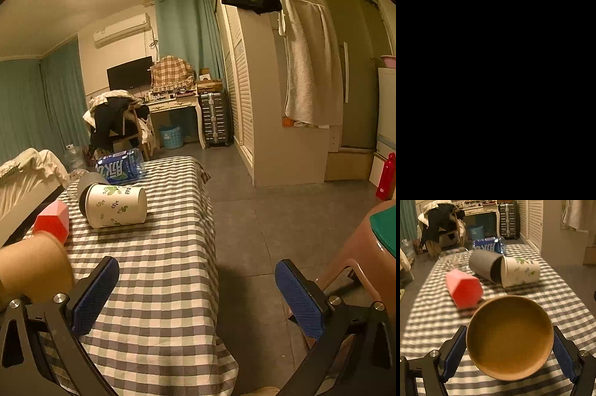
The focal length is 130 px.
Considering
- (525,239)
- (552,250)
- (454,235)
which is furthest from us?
(454,235)

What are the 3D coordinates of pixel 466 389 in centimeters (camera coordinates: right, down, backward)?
(-4.7, 12.8, -14.4)

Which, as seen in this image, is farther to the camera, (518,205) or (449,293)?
(518,205)

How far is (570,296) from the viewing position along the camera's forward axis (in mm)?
260

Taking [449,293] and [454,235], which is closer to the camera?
[449,293]

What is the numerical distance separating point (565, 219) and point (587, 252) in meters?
0.56

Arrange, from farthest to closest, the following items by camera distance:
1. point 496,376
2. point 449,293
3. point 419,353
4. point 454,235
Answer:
1. point 454,235
2. point 449,293
3. point 419,353
4. point 496,376

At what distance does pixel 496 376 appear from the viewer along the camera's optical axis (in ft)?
0.30

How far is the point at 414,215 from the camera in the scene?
2114 millimetres

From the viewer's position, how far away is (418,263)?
1.90m

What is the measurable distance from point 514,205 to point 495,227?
0.62 meters

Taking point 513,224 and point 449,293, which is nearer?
point 449,293

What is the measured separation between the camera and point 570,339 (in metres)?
0.18

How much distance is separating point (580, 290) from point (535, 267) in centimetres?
102.2

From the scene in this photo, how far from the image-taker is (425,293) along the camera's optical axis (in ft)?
1.05

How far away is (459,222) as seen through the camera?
1.61m

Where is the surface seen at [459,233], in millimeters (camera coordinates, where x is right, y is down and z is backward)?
(-584, -953, -1687)

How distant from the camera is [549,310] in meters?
0.24

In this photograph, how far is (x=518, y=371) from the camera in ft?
0.32

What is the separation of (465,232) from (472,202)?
29.70 inches

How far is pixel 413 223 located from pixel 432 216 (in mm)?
1827

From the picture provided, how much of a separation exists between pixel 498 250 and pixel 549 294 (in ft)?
0.77

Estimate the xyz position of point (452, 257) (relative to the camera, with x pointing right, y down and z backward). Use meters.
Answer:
(-0.162, -0.142, -0.422)
